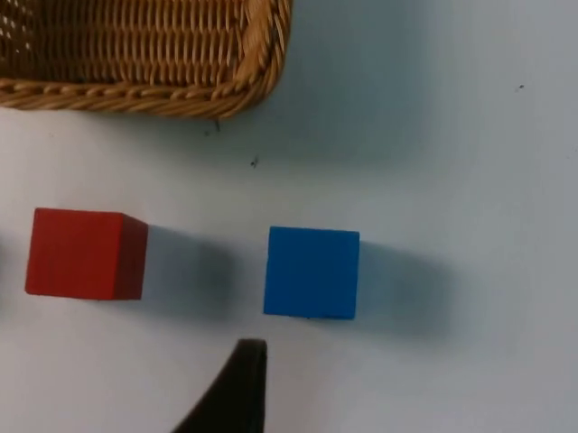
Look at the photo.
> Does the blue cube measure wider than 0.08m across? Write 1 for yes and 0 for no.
0
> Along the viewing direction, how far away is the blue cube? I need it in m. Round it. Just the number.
0.30
